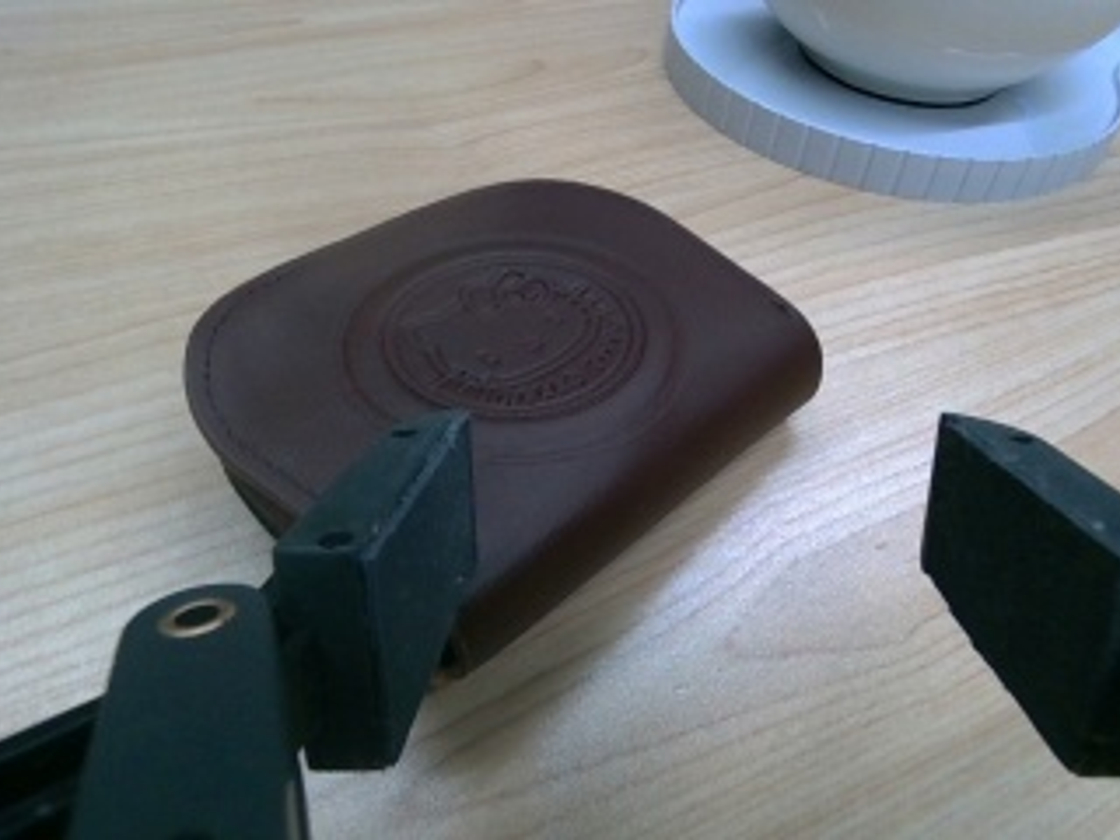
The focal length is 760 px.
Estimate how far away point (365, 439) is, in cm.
12.4
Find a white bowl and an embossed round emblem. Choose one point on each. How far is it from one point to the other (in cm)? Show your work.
White bowl: at (922, 50), depth ≈ 22.4 cm
Embossed round emblem: at (512, 334), depth ≈ 14.4 cm
Offset in the image plane ≈ 14.3 cm
Depth offset = 22.4 - 14.4 = 8.0 cm
Straight-line distance = √(offset in the image plane² + depth offset²) = √(14.3² + 8.0²) = 16.4 cm
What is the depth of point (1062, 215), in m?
0.241
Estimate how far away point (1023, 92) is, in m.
0.267
